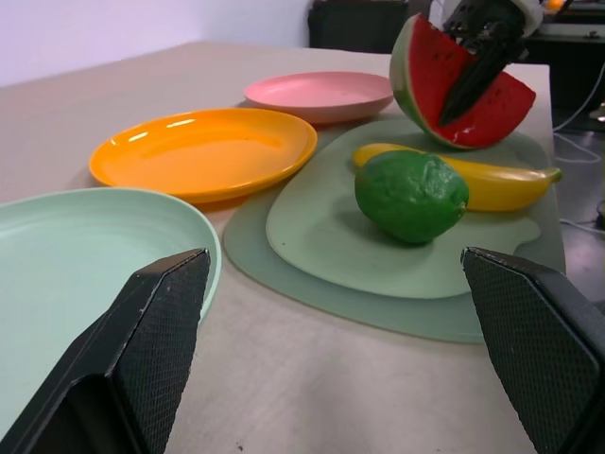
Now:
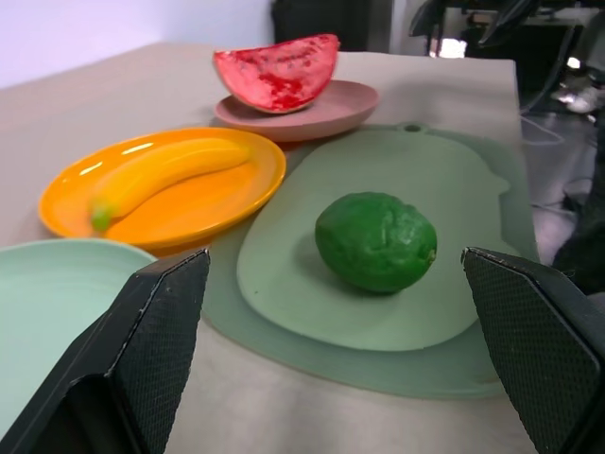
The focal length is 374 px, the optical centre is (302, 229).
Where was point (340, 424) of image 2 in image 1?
[359, 355]
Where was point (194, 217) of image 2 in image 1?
[229, 181]
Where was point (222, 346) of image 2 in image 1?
[251, 286]
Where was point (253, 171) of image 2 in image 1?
[287, 147]
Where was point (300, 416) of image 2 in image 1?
[321, 347]
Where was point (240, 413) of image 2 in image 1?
[265, 340]
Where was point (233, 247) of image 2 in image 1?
[265, 207]
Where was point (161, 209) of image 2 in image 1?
[199, 174]
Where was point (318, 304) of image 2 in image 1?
[343, 257]
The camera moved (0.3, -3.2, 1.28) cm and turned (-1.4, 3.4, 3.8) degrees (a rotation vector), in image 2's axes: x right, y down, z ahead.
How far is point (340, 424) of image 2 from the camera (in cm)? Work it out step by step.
Match in image 1: (359, 355)
Lens distortion: small
With the camera's turn undone = (359, 355) rotated by (1.4, -3.4, -3.8) degrees = (344, 341)
Parallax in y = 341 − 424 = -83 px
Pixels from centre = 341 − 229 = 112 px
Depth = (focal length × move down − pixels from centre × move ahead) ÷ parallax = (374 × (-3.2) − 112 × 1.28) ÷ (-83) = (-1196.8 − 143.36) ÷ (-83) = -1340.16 ÷ (-83) = 16.1 cm
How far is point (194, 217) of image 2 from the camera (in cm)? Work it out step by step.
Match in image 1: (229, 181)
Lens distortion: small
With the camera's turn undone = (229, 181) rotated by (1.4, -3.4, -3.8) degrees = (202, 177)
Parallax in y = 177 − 217 = -40 px
Pixels from centre = 177 − 229 = -52 px
Depth = (focal length × move down − pixels from centre × move ahead) ÷ parallax = (374 × (-3.2) − (-52) × 1.28) ÷ (-40) = (-1196.8 − (-66.56)) ÷ (-40) = -1130.24 ÷ (-40) = 28.3 cm
